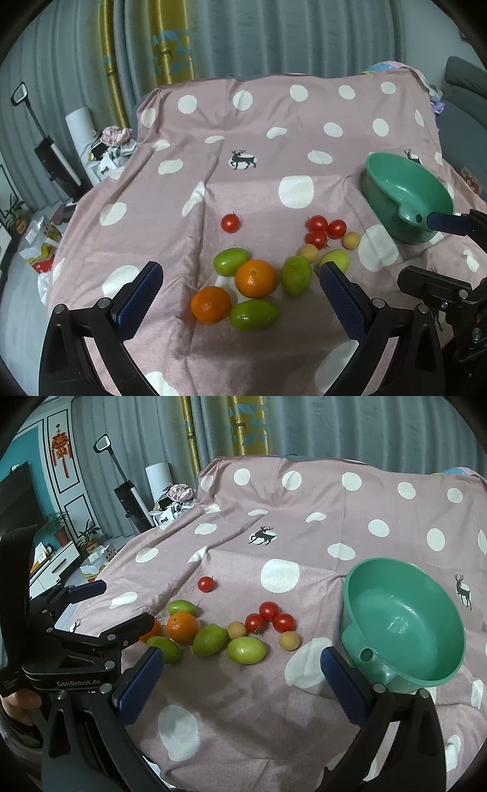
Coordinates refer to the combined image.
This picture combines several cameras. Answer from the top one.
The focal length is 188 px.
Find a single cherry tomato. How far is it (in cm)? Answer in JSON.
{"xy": [230, 223], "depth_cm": 27.6}
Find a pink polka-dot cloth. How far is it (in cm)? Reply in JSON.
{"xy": [274, 128], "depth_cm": 56.9}
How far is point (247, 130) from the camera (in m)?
0.587
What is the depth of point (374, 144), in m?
0.491
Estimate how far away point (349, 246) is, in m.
0.228
